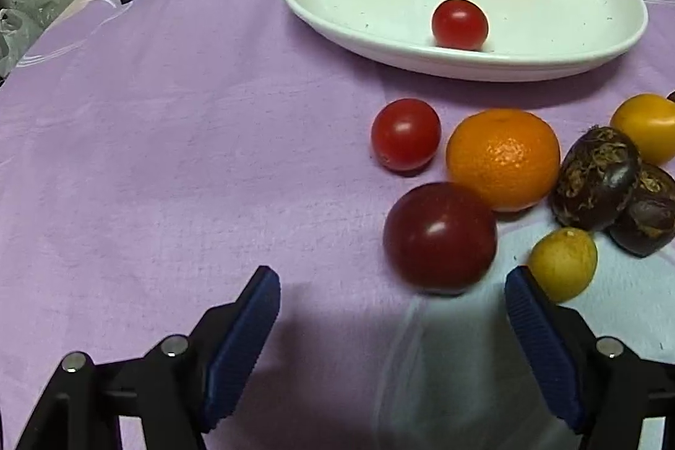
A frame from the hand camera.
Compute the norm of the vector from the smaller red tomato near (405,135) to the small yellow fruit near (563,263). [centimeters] 7.7 centimeters
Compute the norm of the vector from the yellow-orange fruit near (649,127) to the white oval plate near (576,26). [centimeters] 12.2 centimeters
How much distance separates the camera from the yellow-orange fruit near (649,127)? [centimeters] 13.9 centimeters
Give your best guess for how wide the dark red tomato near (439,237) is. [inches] 1.4 inches
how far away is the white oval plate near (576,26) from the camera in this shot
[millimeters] 229 millimeters
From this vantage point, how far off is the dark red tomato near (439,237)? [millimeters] 112 millimeters
